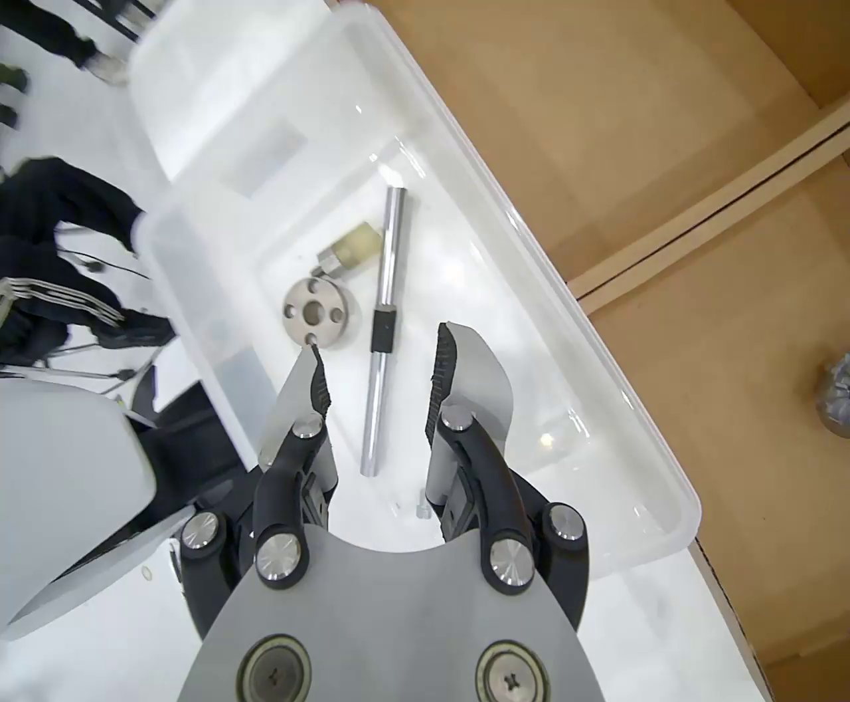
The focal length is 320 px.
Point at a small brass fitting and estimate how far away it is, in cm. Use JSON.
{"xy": [349, 243], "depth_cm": 23.9}
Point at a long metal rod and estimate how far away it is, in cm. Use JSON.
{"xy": [380, 314], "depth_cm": 24.0}
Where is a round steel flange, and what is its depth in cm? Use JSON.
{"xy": [317, 314], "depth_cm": 25.4}
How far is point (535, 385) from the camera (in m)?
0.227
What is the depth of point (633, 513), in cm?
21.0
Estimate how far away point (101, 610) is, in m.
1.257
